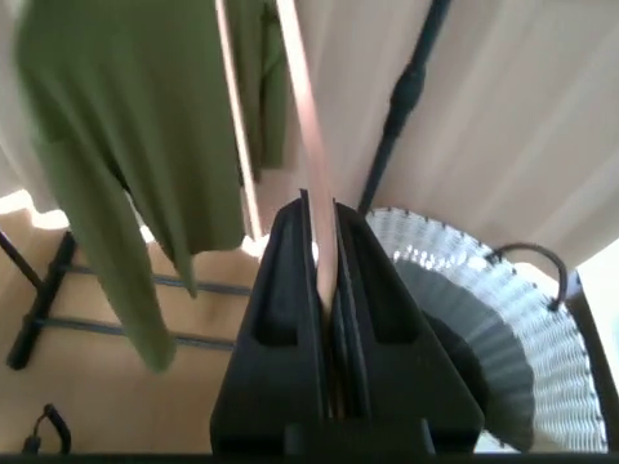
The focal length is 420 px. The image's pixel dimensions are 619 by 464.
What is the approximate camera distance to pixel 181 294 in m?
1.133

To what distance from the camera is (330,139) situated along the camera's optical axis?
0.997 meters

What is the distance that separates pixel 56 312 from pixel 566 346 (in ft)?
3.815

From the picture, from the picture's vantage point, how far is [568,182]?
106.9 centimetres

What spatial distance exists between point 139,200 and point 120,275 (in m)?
0.118

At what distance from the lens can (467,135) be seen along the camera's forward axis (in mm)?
977

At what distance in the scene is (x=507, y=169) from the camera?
1059 millimetres

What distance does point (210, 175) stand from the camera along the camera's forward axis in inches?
26.87

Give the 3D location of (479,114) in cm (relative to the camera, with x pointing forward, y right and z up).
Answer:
(92.2, 36.2, 25.2)

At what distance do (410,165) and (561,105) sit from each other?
33.3 centimetres

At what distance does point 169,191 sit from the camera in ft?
2.029

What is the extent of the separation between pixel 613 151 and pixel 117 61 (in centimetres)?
103.1

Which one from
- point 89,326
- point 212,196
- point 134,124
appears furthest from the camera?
point 89,326

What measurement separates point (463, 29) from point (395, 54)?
0.405ft

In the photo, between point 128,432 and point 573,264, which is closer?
point 128,432

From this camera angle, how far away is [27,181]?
3.658ft

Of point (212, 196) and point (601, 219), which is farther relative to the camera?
point (601, 219)

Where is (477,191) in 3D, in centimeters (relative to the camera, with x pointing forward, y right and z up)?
(112.9, 43.9, 10.5)

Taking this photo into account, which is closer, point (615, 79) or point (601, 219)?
point (615, 79)

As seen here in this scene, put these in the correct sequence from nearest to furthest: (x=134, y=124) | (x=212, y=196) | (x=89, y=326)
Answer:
(x=134, y=124)
(x=212, y=196)
(x=89, y=326)

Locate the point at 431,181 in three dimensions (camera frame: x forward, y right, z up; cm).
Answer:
(110.8, 31.3, 13.0)

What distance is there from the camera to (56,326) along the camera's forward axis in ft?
3.441

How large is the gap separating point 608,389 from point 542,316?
508 millimetres
